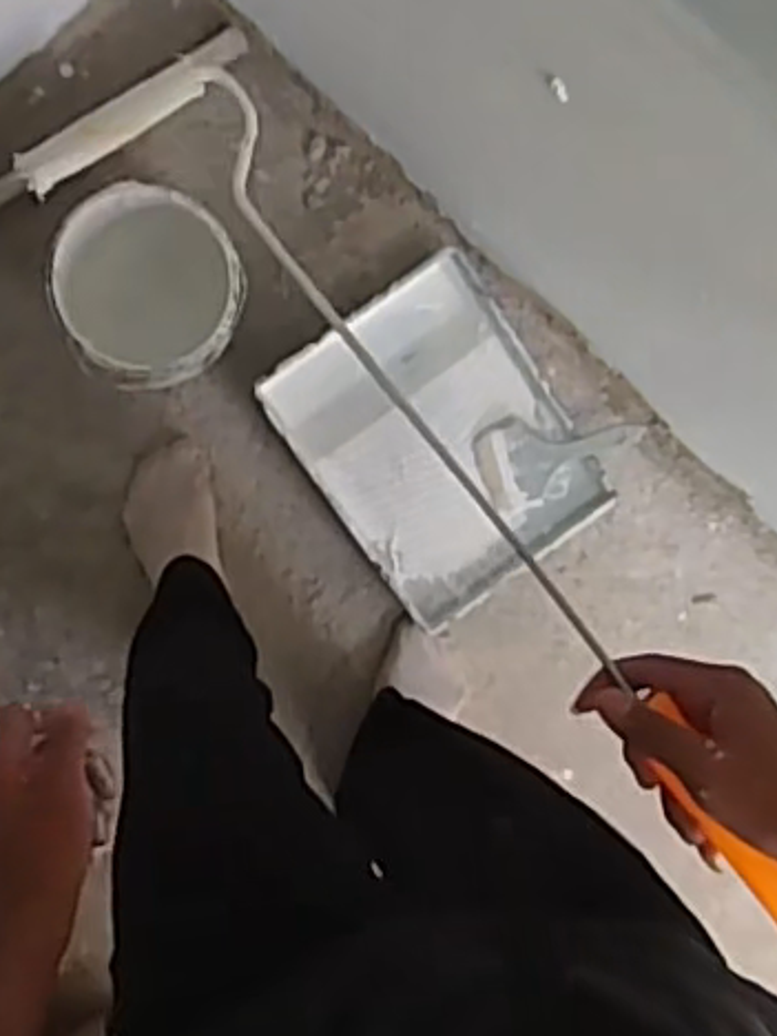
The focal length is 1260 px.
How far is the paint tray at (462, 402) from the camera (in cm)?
145.8
